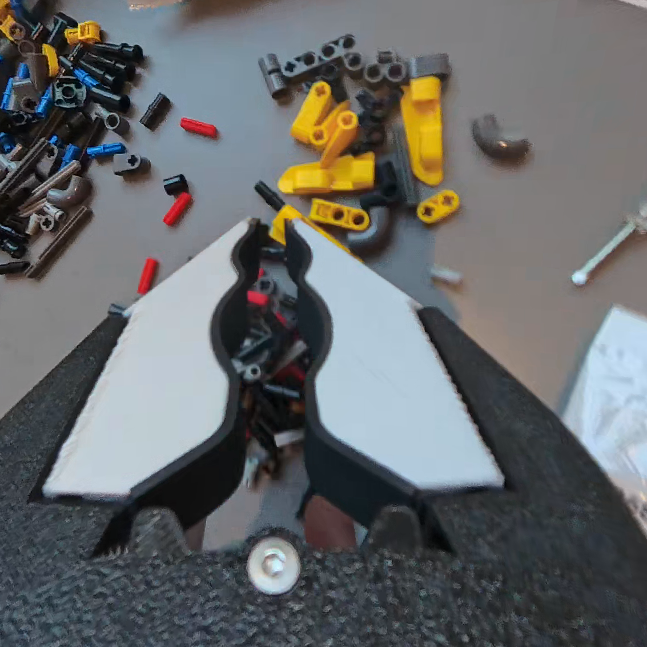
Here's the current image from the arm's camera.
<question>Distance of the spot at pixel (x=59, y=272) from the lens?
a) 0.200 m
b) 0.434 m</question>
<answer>a) 0.200 m</answer>
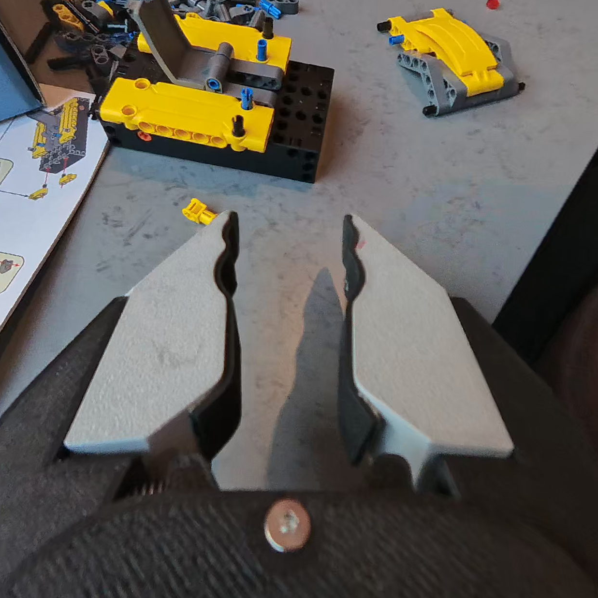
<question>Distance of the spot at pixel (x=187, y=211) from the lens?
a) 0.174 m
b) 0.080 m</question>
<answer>a) 0.174 m</answer>
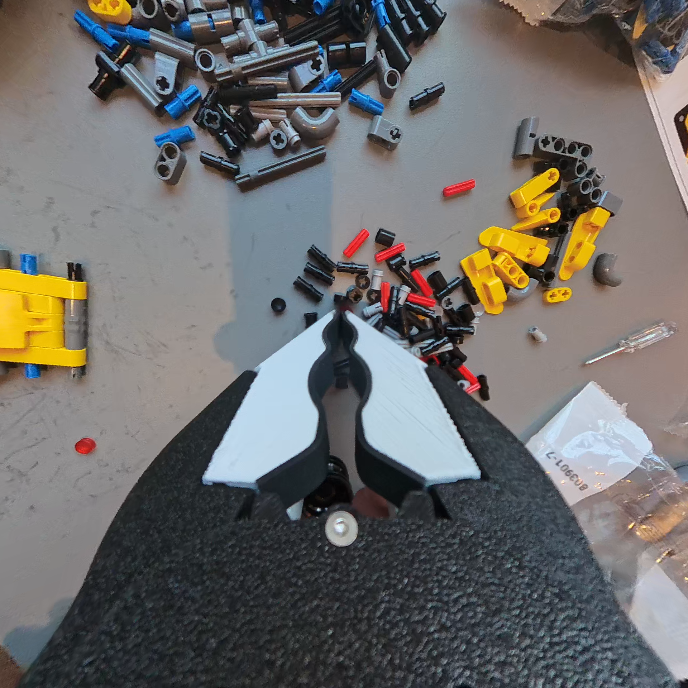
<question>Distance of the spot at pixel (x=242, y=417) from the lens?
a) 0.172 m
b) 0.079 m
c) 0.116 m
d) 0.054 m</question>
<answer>b) 0.079 m</answer>
